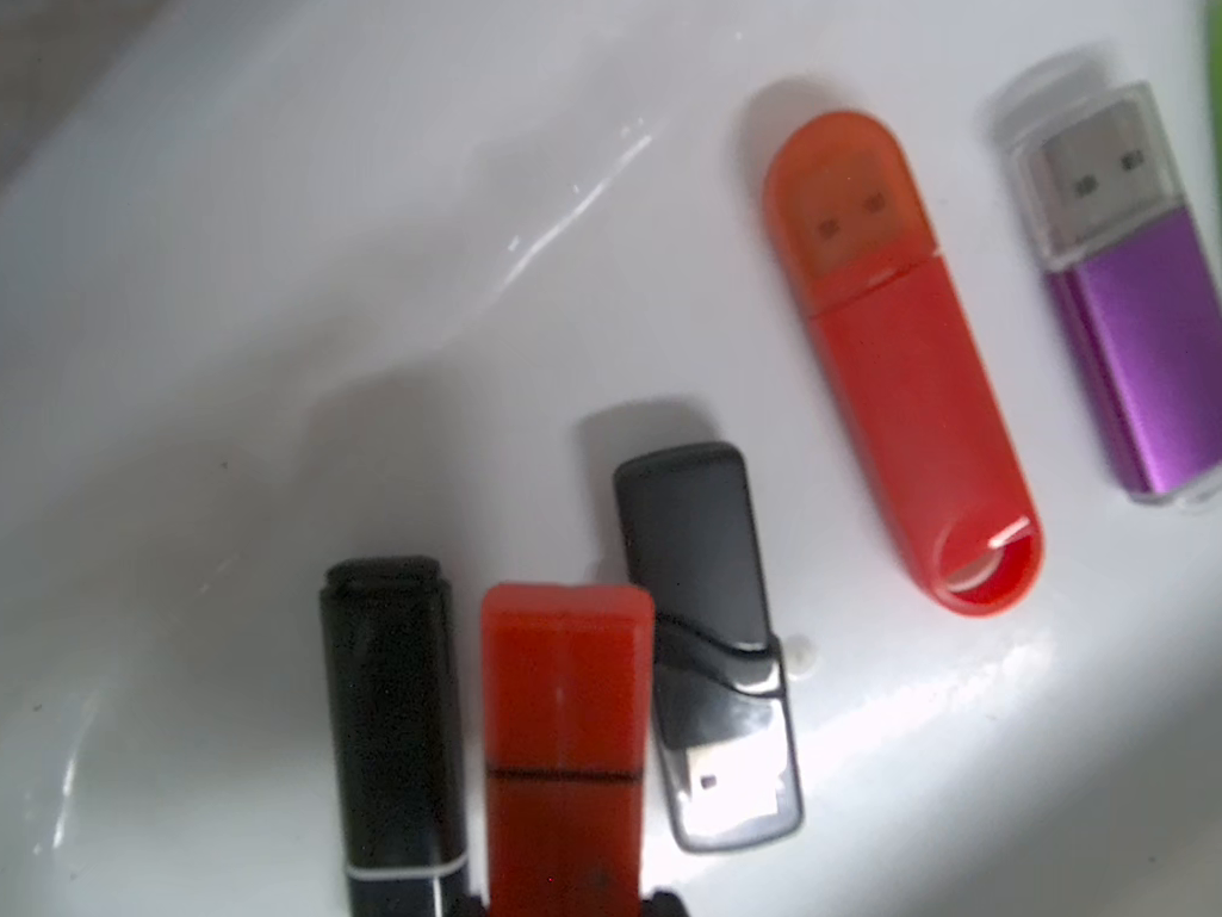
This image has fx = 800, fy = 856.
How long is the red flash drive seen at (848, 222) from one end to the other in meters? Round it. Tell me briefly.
That's around 0.07 m.
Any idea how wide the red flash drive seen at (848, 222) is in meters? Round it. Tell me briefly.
About 0.02 m.
